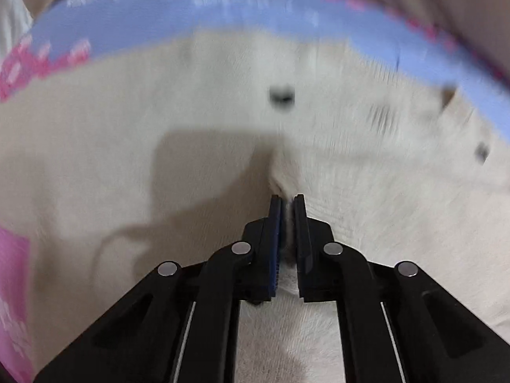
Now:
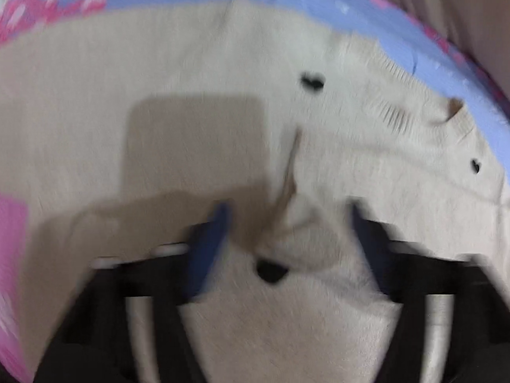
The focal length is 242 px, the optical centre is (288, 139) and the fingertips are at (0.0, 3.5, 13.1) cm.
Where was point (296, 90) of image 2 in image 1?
[265, 108]
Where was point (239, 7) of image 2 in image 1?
[202, 38]
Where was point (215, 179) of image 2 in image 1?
[190, 206]
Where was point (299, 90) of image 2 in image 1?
[268, 107]
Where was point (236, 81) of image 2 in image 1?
[204, 108]
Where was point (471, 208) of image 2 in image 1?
[483, 201]
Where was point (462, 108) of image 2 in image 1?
[454, 96]
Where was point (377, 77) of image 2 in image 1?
[355, 79]
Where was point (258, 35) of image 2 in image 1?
[222, 61]
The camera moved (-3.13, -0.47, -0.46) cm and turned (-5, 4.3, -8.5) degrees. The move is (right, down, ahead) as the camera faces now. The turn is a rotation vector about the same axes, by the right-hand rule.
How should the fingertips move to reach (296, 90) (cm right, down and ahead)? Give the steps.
In image 1: (265, 108)
Lens distortion: small
Without the rotation = (265, 108) rotated by (5, -4.3, 8.5) degrees = (253, 81)
Parallax in x = 253 - 296 = -43 px
Pixels from centre = 253 - 288 = -35 px
Depth = (focal length × move right - pixels from centre × move ahead) / parallax = (242 × (-3.13) - (-35) × (-0.46)) / (-43) = (-757.46 - 16.1) / (-43) = -773.56 / (-43) = 18.0 cm
Right of the camera = (x - centre x) × depth / focal length = (296 - 288) × 18.0 / 242 = 0.6 cm
Down from the camera = (y - centre y) × depth / focal length = (90 - 139) × 18.0 / 242 = -3.6 cm
Offset = (right, down, depth) - fingertips = (0.6, -3.6, 18.0) - (0.0, 3.5, 13.1) = (0.6, -7.1, 4.9) cm
If I closed now, would that point be between the fingertips? no
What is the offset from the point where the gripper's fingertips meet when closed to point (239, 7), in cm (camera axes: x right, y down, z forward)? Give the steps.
In image 1: (202, 38)
Lens distortion: too large to triangulate
Depth by eye ≈ 16.9 cm
Right of the camera ≈ -3.9 cm
Down from the camera ≈ -10.5 cm
Offset = (right, down, depth) - fingertips = (-3.9, -10.5, 16.9) - (0.0, 3.5, 13.1) = (-3.9, -14.0, 3.8) cm
If I closed now, would that point be between the fingertips? no
